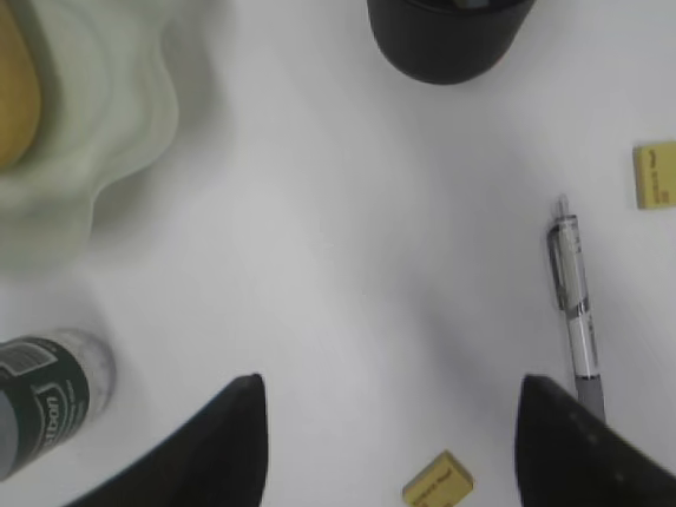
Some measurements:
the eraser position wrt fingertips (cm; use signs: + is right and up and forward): (3, -14, 14)
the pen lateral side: right
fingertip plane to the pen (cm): 17
